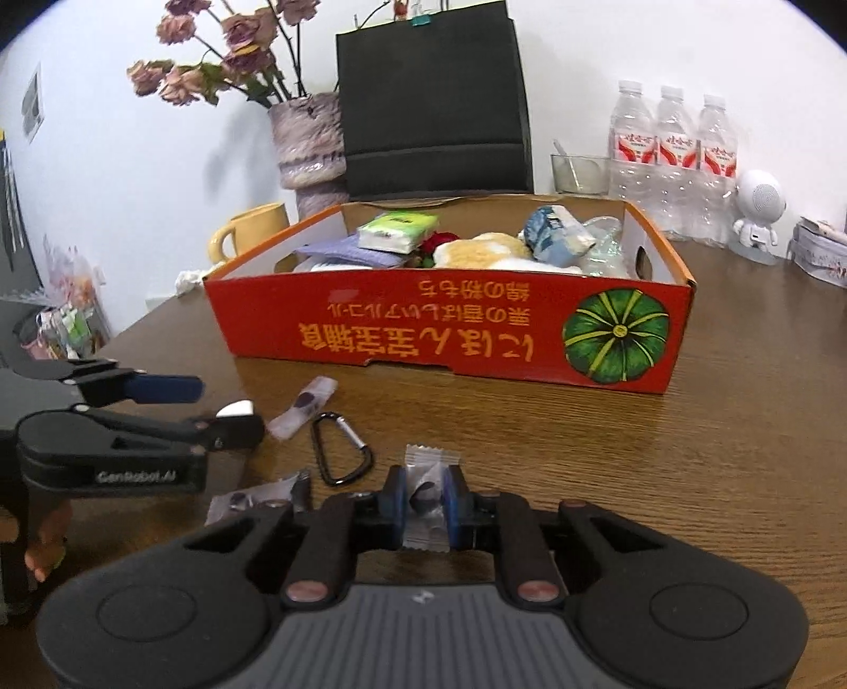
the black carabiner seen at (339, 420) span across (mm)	26
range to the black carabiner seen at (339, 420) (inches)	8
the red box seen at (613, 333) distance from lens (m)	0.19
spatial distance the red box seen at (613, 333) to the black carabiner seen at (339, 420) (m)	0.15
